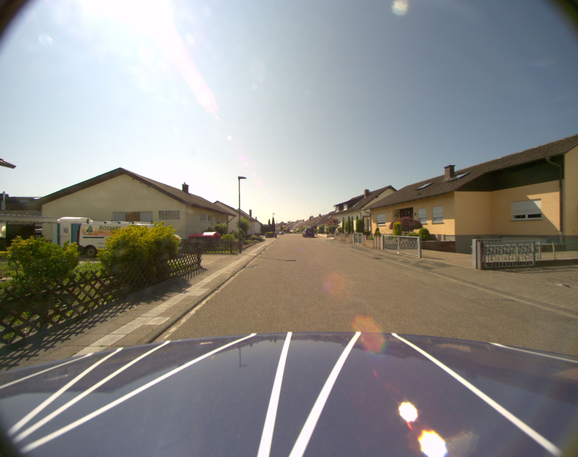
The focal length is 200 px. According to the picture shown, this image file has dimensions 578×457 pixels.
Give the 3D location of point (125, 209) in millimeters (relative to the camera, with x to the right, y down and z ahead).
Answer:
(-13500, -1762, 16663)

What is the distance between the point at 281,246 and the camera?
19.9 meters

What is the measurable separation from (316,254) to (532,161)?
1405 centimetres

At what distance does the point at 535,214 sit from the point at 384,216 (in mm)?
11360

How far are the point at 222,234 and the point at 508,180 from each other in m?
22.2

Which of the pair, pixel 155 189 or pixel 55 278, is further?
pixel 155 189

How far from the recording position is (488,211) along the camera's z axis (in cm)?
1525

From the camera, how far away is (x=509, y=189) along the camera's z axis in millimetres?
14120

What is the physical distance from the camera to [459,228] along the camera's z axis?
14866 millimetres

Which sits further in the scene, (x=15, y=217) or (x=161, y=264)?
(x=15, y=217)

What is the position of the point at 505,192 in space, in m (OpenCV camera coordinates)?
(15.24, -2.74, 14.33)

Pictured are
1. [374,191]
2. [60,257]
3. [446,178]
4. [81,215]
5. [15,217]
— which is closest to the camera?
[60,257]

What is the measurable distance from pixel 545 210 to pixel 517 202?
1.54 meters

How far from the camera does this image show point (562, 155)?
37.9 feet

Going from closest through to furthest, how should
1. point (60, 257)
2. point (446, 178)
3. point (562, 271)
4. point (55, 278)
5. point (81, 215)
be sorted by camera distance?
point (55, 278) < point (60, 257) < point (562, 271) < point (81, 215) < point (446, 178)

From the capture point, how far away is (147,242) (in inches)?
221

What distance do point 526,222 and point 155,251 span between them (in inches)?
817

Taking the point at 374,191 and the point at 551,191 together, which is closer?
the point at 551,191

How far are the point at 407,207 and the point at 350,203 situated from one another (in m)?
21.9

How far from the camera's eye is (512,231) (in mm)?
14007

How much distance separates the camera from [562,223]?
1169cm

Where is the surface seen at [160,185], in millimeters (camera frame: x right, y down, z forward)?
(-12373, -4311, 19355)

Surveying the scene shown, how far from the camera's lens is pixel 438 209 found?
638 inches
